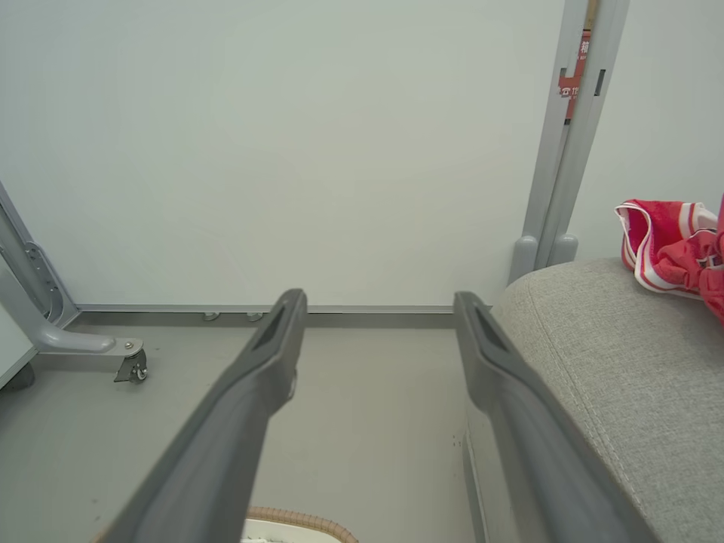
the surface at [388, 132] depth value: 21.7 inches
3D dist the surface at [62, 277] to the surface at [406, 428]: 29.0 inches
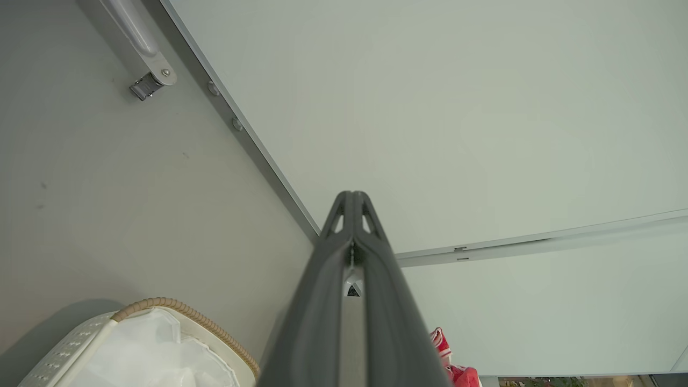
the surface at [61, 264] depth value: 12.9 inches
3D dist the surface at [600, 45] to the surface at [61, 264]: 34.4 inches
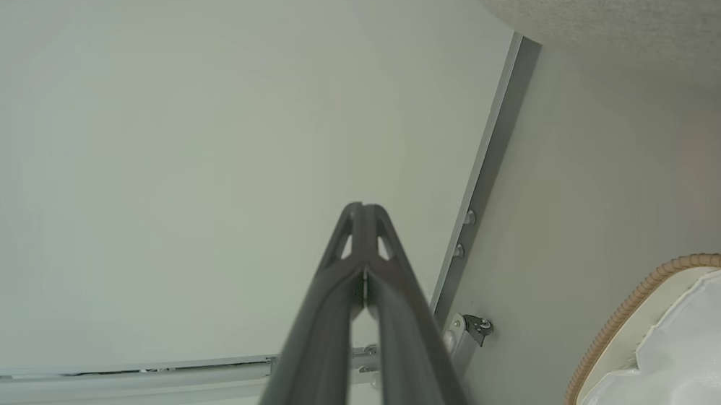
the surface at [683, 334] depth value: 12.7 inches
3D dist the surface at [329, 201] to the surface at [557, 11]: 20.9 inches
